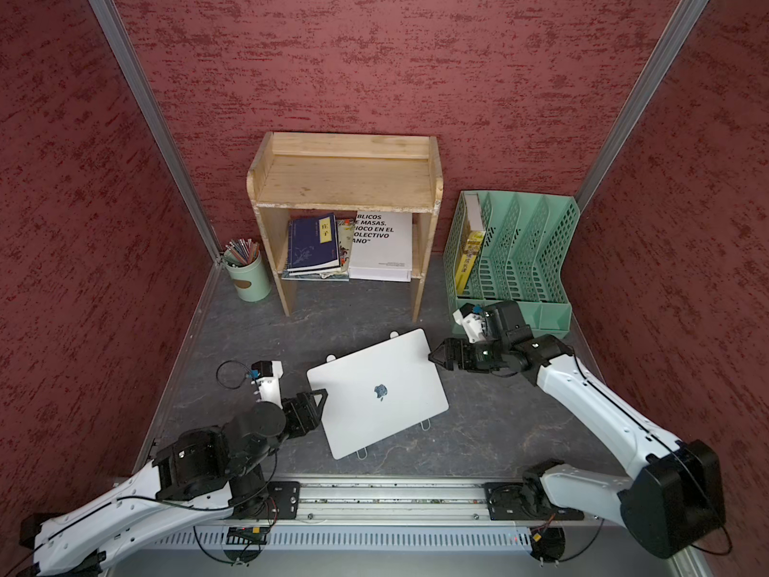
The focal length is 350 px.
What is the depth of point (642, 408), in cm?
85.6
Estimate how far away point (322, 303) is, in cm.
110.2
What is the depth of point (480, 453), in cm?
82.3
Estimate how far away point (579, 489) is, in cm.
56.2
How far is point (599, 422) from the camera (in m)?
0.483
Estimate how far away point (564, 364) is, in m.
0.552
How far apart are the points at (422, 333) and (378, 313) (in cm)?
22.7
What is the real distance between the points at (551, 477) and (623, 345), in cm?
48.0
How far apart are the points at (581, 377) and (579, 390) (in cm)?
2.3
